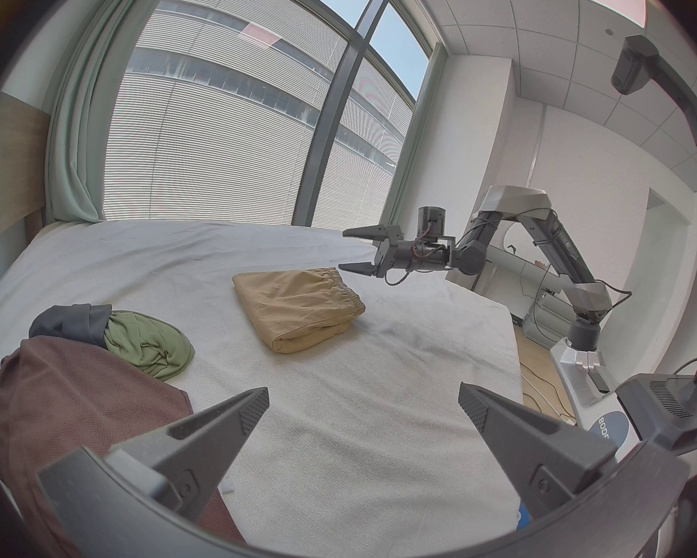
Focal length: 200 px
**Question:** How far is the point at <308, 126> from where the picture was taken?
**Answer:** 1307mm

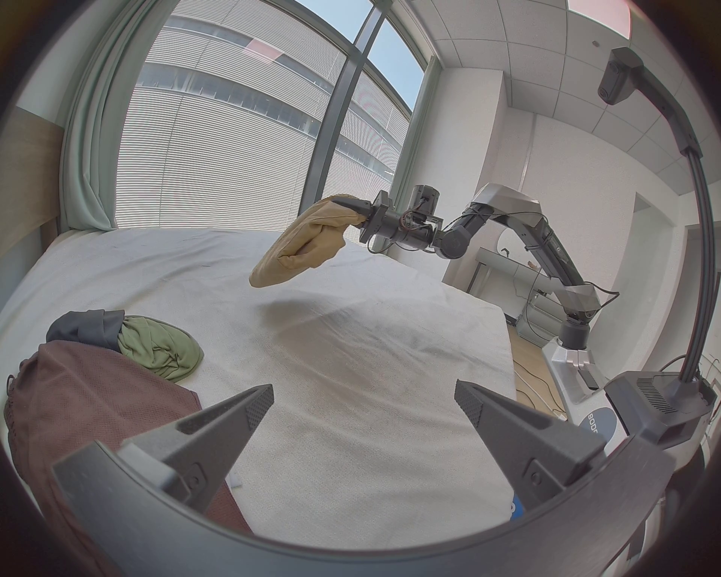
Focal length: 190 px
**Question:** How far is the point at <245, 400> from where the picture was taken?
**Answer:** 71mm

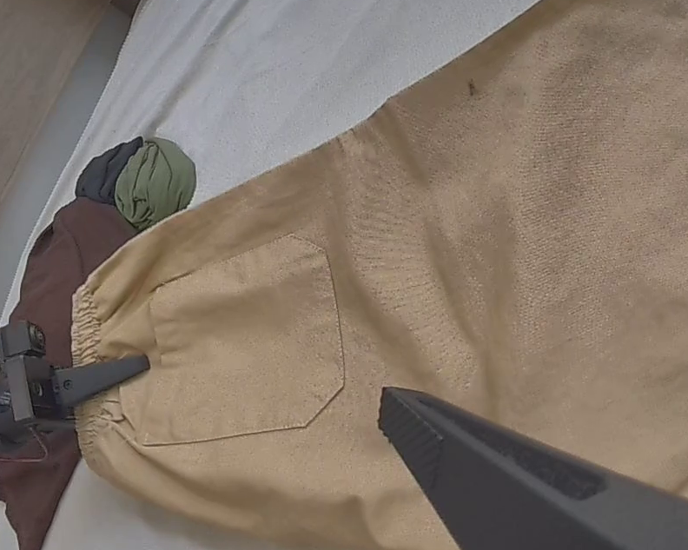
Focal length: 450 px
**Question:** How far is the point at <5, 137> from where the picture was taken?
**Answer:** 782mm

